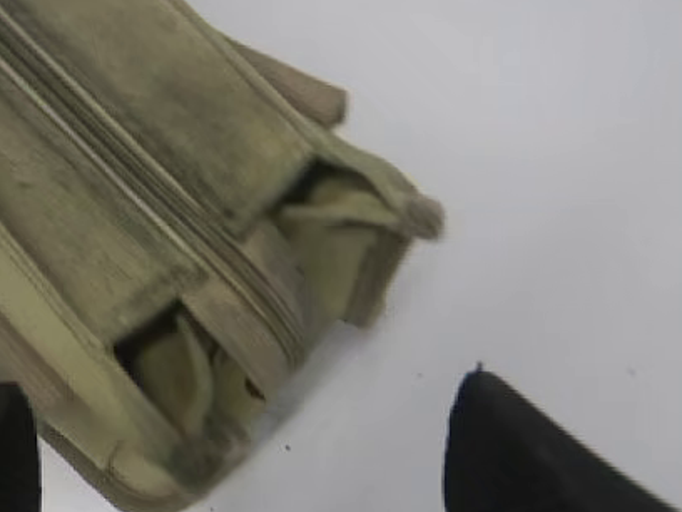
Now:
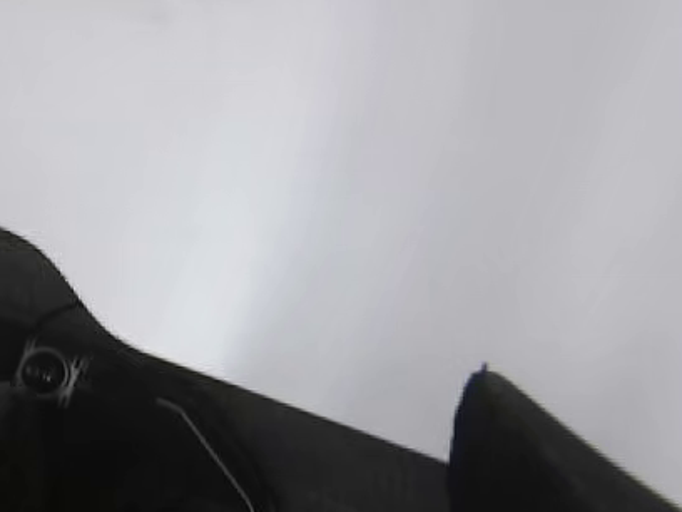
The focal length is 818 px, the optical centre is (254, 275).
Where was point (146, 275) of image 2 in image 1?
out of view
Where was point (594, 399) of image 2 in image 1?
out of view
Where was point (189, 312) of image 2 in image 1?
out of view
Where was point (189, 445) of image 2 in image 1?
out of view
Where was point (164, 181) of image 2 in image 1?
out of view
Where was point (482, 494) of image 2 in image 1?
on the gripper
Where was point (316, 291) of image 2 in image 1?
out of view
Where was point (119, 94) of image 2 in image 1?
out of view
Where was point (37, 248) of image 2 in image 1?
out of view
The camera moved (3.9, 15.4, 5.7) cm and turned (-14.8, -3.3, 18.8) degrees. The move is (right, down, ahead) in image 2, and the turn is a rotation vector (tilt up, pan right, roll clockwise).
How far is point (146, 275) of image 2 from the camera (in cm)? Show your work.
In image 1: out of view, so can't triangulate
Depth ≈ 23.9 cm
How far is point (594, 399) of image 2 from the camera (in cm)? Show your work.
In image 1: out of view, so can't triangulate
Depth ≈ 22.6 cm
